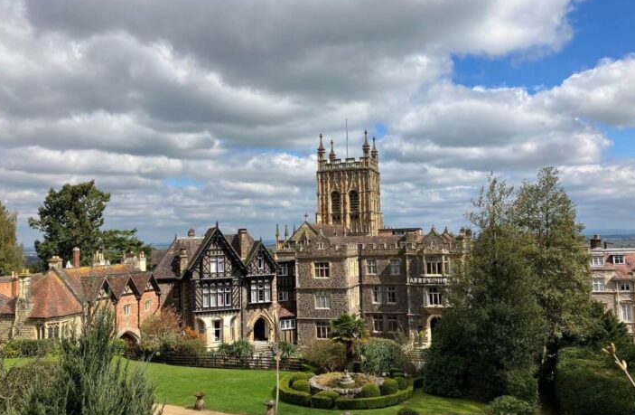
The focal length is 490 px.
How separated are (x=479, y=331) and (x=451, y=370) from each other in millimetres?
2803

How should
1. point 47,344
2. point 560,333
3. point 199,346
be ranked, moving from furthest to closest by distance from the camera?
point 199,346 > point 560,333 > point 47,344

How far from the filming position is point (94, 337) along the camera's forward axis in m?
11.7

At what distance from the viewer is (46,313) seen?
106 feet

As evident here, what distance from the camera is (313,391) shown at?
26.2m

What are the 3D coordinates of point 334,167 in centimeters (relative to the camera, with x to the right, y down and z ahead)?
(263, -608, 7574)

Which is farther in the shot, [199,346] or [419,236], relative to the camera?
[419,236]

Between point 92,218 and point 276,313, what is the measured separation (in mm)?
28758

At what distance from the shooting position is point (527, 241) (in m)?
30.2

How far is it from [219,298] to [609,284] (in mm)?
36793

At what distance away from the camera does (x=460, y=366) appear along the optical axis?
91.1ft

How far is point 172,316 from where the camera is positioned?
37597 millimetres

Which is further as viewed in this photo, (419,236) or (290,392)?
(419,236)

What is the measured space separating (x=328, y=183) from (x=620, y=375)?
57.0m

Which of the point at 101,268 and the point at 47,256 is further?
the point at 47,256

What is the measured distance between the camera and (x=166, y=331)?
36.1 meters

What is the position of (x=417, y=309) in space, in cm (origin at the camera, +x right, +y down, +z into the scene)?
(872, 888, 4282)

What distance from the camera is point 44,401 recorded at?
36.4 feet

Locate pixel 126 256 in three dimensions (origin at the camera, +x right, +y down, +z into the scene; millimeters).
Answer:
(-20473, 5228, 52758)

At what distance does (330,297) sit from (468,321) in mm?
17394

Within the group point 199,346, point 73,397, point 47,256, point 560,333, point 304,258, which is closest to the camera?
point 73,397

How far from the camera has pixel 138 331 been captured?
38464mm

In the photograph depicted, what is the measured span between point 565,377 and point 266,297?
2713 centimetres
